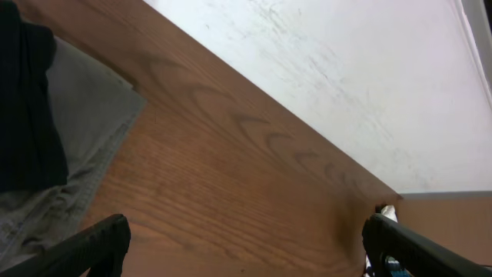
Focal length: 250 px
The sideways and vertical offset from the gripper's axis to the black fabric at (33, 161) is 19.7 centimetres left and 4.7 centimetres down.
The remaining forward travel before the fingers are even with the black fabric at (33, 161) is 12.4 centimetres.
